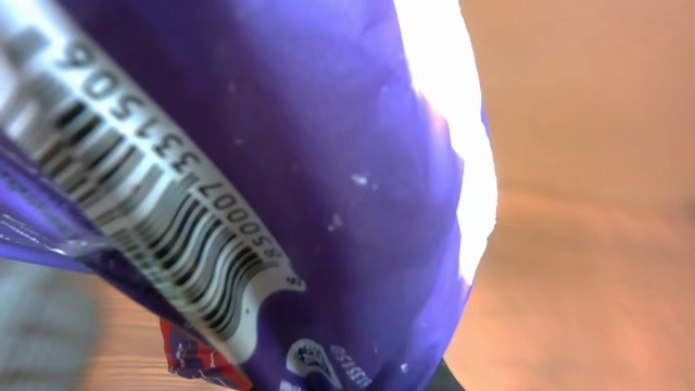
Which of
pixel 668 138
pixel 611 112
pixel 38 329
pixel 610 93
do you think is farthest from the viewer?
pixel 668 138

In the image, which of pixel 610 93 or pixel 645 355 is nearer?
pixel 610 93

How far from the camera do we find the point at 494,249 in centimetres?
69.1

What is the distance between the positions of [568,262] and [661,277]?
0.786 ft

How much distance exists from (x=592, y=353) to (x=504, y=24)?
1.954 ft

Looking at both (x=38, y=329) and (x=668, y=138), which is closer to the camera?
(x=38, y=329)

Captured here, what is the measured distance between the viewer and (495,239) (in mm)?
702

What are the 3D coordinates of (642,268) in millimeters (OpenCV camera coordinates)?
(639, 157, 761)

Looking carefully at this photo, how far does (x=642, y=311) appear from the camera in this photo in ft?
2.328

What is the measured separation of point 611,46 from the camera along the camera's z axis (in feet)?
1.558

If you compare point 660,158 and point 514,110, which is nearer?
point 514,110

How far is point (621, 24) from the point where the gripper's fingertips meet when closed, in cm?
55.7

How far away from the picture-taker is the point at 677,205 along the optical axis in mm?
848

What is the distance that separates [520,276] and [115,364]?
679mm

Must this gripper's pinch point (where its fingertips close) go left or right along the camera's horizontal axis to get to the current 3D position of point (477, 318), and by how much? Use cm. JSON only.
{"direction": "right", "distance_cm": 22.5}

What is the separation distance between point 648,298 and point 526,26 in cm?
64.7

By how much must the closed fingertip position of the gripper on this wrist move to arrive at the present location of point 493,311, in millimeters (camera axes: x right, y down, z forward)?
(260, 172, 535)

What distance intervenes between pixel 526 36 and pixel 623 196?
0.574 meters

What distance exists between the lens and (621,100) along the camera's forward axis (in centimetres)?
55.8

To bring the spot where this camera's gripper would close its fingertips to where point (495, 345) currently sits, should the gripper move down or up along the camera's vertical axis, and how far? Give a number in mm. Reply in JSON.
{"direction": "down", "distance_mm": 222}

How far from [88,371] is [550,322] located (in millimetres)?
735

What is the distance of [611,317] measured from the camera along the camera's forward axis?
2.242 feet

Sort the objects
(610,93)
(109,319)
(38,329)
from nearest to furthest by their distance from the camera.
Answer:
1. (38,329)
2. (109,319)
3. (610,93)

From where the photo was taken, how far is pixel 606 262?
0.745 m

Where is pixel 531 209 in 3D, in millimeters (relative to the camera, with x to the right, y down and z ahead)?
(395, 27, 762)

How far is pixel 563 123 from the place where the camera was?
0.610 m

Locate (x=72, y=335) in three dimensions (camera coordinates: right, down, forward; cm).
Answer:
(-35.4, 17.7, 44.6)
